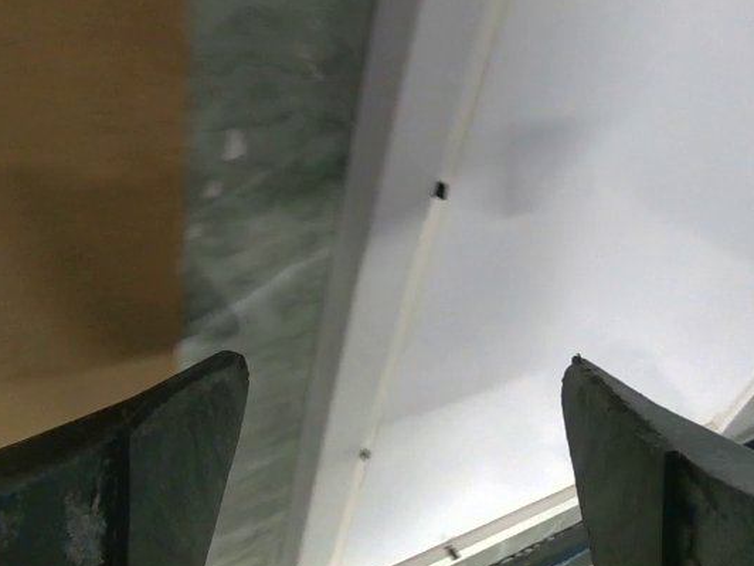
- Tell me the sideways distance I'd have to cover to line up with the brown board at (x=9, y=56). I need it in m.
- That's 0.059 meters left.
- how far till the fingertips are even with the brown board at (x=9, y=56)
I need it in m.
- 0.007 meters along the approach axis.
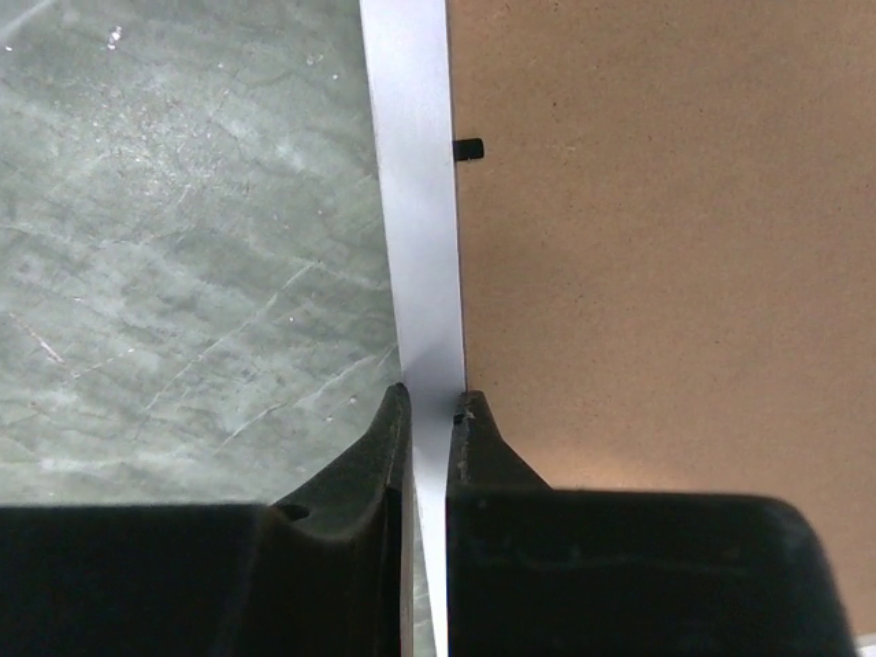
- Tell me the sideways distance I'd have to cover to line up with the small black clip at (x=467, y=147). I need it in m.
- That's 0.005 meters right.
- how far till the fingertips are even with the small black clip at (x=467, y=147)
I need it in m.
- 0.037 meters along the approach axis.
